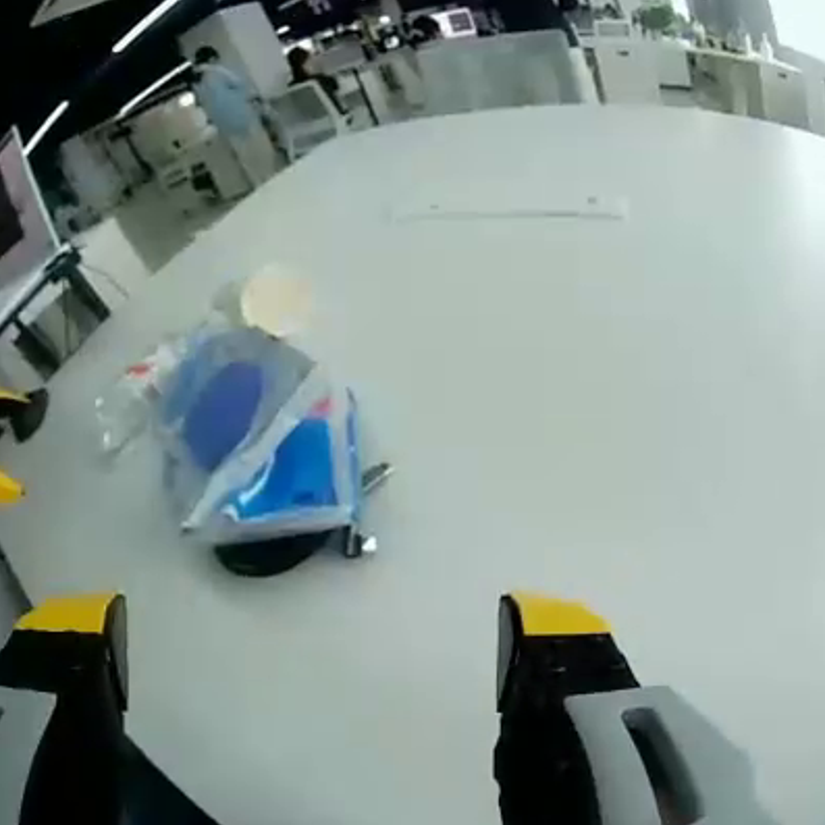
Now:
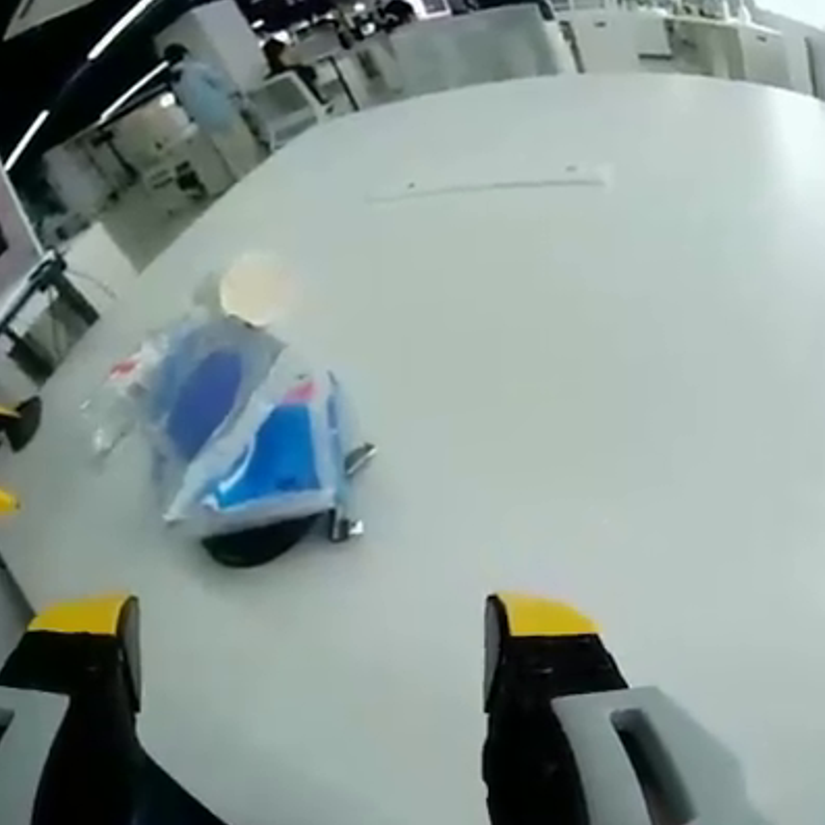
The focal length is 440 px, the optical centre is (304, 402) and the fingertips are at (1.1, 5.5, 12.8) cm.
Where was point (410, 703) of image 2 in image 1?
[419, 716]
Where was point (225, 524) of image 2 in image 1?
[240, 534]
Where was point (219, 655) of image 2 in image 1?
[227, 663]
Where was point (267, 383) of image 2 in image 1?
[293, 399]
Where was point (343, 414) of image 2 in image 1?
[361, 432]
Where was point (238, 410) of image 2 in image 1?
[263, 424]
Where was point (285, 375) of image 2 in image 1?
[311, 392]
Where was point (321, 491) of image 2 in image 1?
[338, 507]
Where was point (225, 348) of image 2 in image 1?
[246, 359]
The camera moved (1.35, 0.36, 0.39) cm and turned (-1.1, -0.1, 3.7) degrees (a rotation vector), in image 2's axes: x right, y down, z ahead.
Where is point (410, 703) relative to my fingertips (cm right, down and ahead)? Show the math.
In image 1: (419, 716)
Lens distortion: too large to triangulate
Depth ≈ 15.5 cm
Right of the camera ≈ 4.6 cm
Down from the camera ≈ 13.2 cm
Offset = (right, down, depth) - fingertips = (4.6, 13.2, 15.5) - (1.1, 5.5, 12.8) = (3.5, 7.7, 2.7) cm
Is that point where the fingertips would close? no
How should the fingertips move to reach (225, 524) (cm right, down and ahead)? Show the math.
In image 1: (240, 534)
Lens distortion: too large to triangulate
Depth ≈ 21.9 cm
Right of the camera ≈ -4.1 cm
Down from the camera ≈ 6.4 cm
Offset = (right, down, depth) - fingertips = (-4.1, 6.4, 21.9) - (1.1, 5.5, 12.8) = (-5.2, 0.9, 9.1) cm
Is that point where the fingertips would close? no
